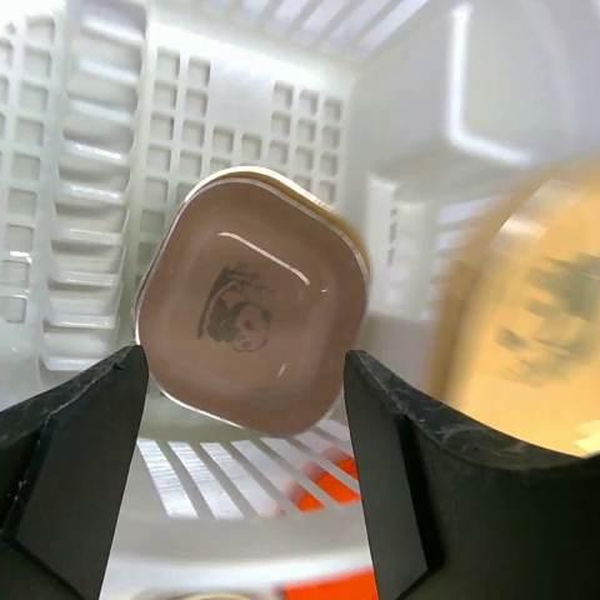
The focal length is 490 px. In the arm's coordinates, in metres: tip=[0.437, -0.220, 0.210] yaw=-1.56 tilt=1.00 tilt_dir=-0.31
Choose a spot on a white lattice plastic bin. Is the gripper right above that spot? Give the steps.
White lattice plastic bin: at (43, 130)
Going straight down, the gripper lands at: (143, 342)
Gap right in the image ≈ -0.054 m
Gap up in the image ≈ 0.130 m
Image right, in the arm's axes = (cos(yaw), sin(yaw)) = (cos(-1.56), sin(-1.56)) = (0.011, -1.000)
Image up, in the arm's axes = (-sin(yaw), cos(yaw)) = (1.000, 0.011)
Move = gap right · image right + gap up · image up = -0.054 · (0.011, -1.000) + 0.130 · (1.000, 0.011) = (0.129, 0.055) m
Target = tip + move = (0.437, -0.220) + (0.129, 0.055) = (0.566, -0.165) m
Distance to move = √(0.129² + 0.055²) = 0.140 m
Lined up (within 0.02 m)? 0.140 ≥ 0.02, so no
